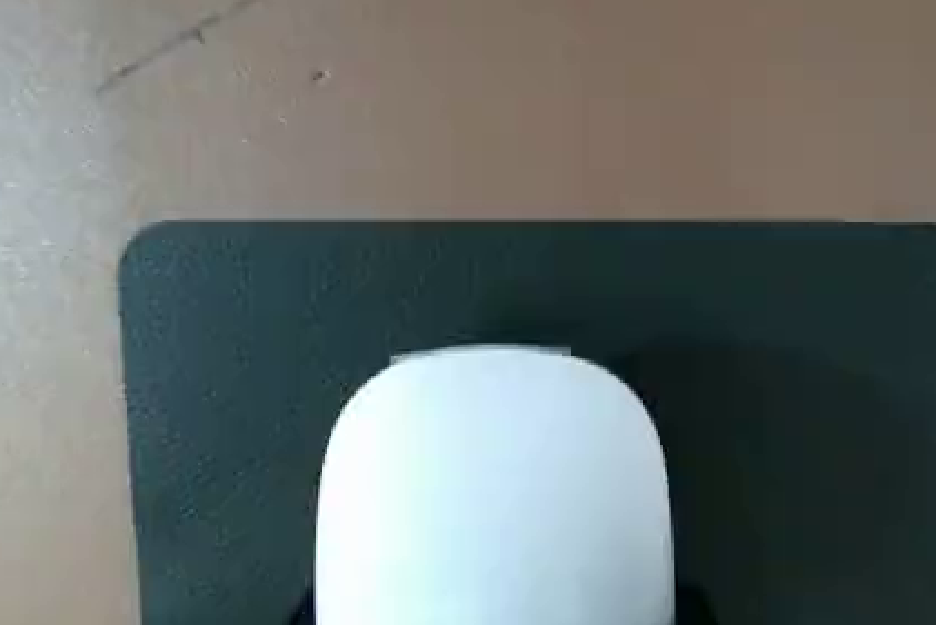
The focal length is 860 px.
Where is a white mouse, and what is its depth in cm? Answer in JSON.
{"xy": [496, 517], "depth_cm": 13.4}
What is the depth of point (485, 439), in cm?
13.5
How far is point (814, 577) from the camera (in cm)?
16.7
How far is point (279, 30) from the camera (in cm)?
15.6
